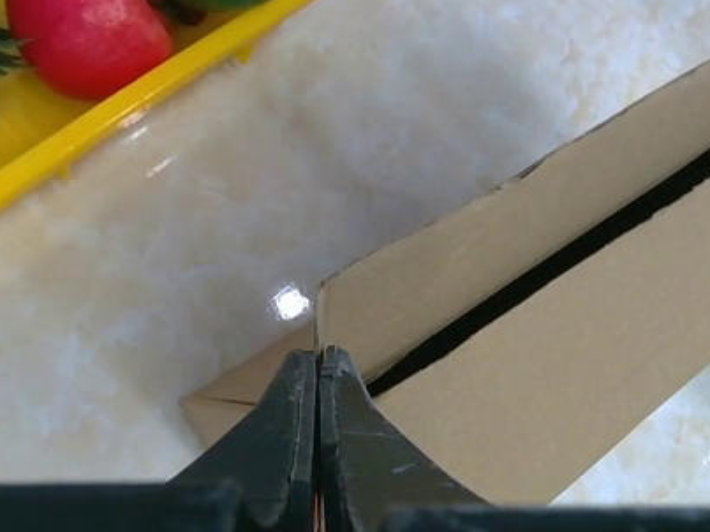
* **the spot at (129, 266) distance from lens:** 14.0 in
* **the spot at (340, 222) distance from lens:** 16.1 in
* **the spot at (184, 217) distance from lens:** 14.7 in
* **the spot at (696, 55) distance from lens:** 22.4 in
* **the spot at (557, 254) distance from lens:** 9.2 in
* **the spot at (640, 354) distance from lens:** 9.0 in
